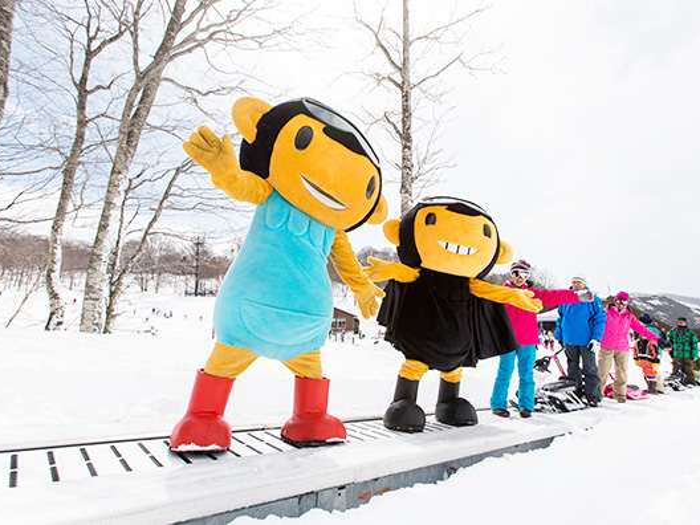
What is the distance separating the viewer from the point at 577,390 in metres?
4.90

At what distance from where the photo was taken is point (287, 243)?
227cm

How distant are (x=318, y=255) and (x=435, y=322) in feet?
3.58

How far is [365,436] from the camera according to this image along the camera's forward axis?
248 cm

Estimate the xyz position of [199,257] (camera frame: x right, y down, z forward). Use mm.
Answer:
(-3531, -113, 9786)

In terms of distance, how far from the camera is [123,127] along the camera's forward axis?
713 cm

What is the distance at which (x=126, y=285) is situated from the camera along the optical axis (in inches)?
395

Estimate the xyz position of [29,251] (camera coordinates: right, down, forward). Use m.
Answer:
(-4.78, -0.17, 6.36)

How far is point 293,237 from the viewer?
2.30m

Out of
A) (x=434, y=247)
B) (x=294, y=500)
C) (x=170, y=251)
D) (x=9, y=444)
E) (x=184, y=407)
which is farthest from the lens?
(x=170, y=251)

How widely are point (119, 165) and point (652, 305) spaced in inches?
1385

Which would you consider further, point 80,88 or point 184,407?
point 80,88

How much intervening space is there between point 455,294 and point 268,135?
1736mm

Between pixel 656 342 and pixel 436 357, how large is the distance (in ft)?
20.7

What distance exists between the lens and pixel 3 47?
17.4ft

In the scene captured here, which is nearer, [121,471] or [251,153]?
[121,471]

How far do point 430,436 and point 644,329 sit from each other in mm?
6305

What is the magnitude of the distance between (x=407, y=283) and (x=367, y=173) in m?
1.02

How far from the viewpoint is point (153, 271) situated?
12.4 metres

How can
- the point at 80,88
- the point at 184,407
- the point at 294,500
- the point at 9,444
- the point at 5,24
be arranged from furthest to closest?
the point at 80,88 → the point at 5,24 → the point at 184,407 → the point at 9,444 → the point at 294,500

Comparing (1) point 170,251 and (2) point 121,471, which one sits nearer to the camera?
(2) point 121,471

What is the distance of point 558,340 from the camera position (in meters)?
5.21

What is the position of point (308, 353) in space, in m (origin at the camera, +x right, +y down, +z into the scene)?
(-0.24, 0.52, 2.34)
